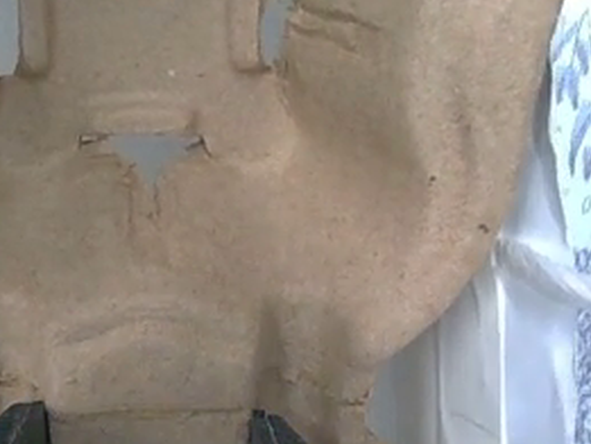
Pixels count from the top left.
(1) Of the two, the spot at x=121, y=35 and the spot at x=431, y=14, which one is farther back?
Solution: spot at x=121, y=35
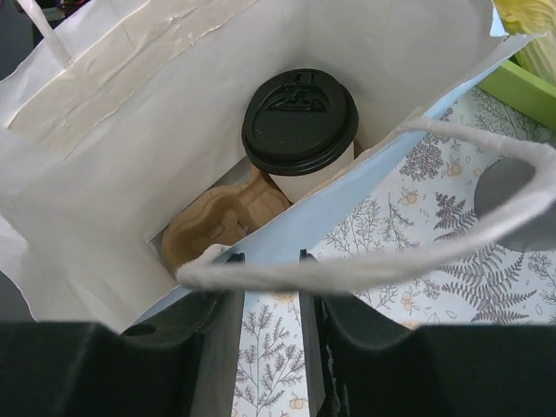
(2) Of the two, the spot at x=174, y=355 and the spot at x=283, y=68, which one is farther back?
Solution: spot at x=283, y=68
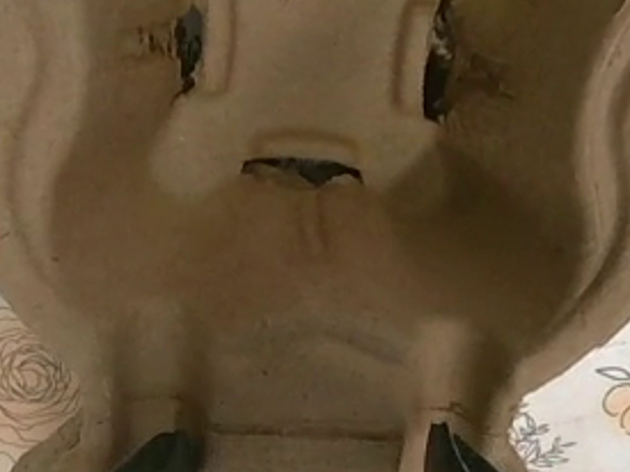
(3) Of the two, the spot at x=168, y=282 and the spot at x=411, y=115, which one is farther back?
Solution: spot at x=411, y=115
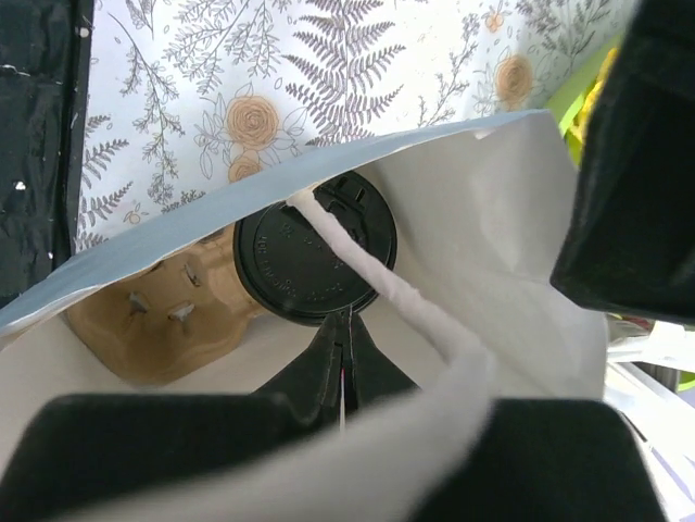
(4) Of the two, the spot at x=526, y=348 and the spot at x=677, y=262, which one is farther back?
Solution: spot at x=526, y=348
